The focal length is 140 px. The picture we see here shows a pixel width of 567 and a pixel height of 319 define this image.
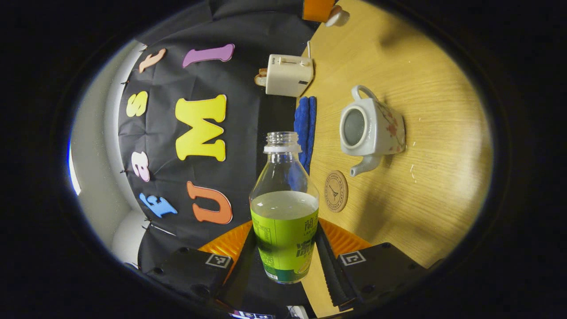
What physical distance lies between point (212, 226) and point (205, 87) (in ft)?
2.805

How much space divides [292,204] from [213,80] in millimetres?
718

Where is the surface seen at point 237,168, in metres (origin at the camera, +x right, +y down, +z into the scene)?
(-0.207, 0.032, 0.612)

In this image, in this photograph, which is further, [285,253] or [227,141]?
[227,141]

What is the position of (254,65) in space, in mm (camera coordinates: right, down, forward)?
(-139, -522, 516)

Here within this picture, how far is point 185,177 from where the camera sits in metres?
0.613

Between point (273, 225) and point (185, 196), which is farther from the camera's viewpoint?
point (185, 196)

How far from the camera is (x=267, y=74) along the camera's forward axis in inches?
13.79

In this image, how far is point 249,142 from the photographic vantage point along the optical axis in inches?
23.07

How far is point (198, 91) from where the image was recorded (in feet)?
1.691

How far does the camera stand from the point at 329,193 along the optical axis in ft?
0.937

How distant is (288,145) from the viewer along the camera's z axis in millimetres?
103

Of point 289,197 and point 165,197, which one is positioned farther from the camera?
point 165,197

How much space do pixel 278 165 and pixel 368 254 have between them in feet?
0.313

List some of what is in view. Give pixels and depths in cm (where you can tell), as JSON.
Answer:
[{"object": "uncapped water bottle", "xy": [284, 208]}, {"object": "white teapot lid", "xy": [337, 17]}, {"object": "round coaster", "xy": [335, 191], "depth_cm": 25.9}]

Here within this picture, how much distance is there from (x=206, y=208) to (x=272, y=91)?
0.730 meters

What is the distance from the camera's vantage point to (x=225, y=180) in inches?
24.67

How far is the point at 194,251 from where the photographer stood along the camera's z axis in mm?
61
